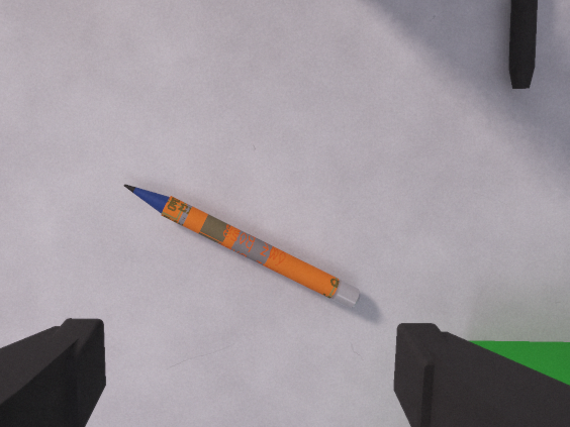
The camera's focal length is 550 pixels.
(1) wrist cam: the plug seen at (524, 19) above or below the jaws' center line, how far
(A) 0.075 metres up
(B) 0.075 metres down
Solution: (A) 0.075 metres up
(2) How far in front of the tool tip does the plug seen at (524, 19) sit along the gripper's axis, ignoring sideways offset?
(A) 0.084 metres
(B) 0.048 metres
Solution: (A) 0.084 metres
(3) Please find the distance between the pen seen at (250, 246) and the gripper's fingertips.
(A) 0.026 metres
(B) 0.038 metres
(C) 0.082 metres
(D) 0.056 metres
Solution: (C) 0.082 metres
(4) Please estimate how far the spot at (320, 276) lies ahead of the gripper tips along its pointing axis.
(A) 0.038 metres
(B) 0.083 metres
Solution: (B) 0.083 metres
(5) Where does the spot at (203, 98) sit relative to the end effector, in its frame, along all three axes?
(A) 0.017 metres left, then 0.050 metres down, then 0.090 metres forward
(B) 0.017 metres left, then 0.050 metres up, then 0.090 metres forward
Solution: (B) 0.017 metres left, then 0.050 metres up, then 0.090 metres forward
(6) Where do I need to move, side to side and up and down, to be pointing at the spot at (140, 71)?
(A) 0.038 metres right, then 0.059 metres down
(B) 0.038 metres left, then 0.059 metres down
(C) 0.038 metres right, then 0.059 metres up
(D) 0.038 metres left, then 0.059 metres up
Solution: (D) 0.038 metres left, then 0.059 metres up
